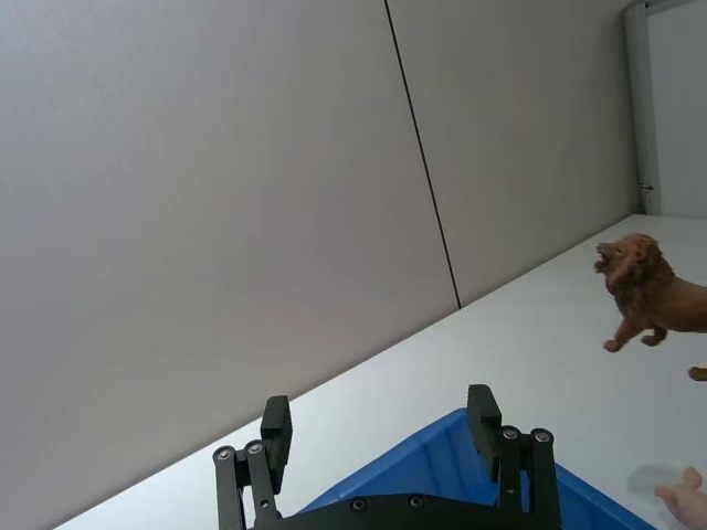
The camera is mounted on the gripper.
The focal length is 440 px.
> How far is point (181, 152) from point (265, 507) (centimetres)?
40.5 cm.
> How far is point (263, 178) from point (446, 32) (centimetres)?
31.9 cm.
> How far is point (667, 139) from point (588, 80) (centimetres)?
16.8 cm.
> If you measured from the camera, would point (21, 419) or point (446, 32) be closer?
Point (21, 419).
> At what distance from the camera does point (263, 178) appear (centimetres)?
49.6 cm.
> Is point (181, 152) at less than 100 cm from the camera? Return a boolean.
True
